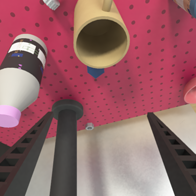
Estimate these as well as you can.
distance camera to the block at pixel (95, 71): 12.0 in
the bottle at pixel (20, 77) camera range: 7.6 in
lens-to-nut at pixel (89, 126) distance: 19.5 in
